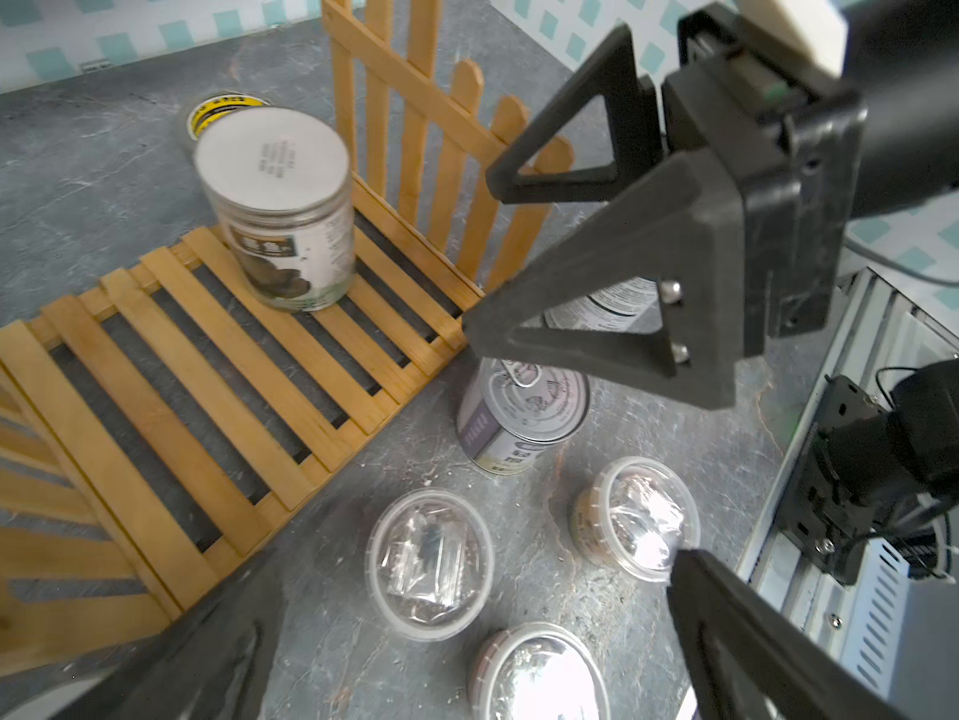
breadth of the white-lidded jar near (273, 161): 8 centimetres
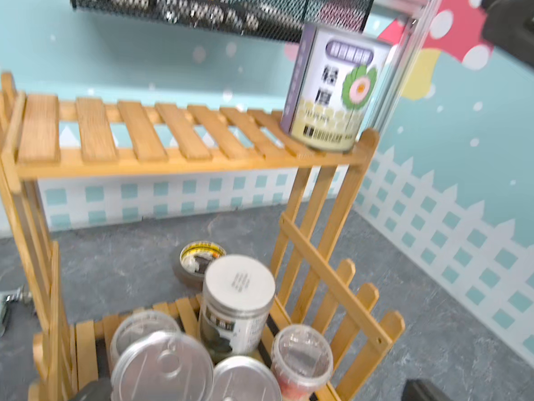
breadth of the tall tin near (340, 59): 7 centimetres
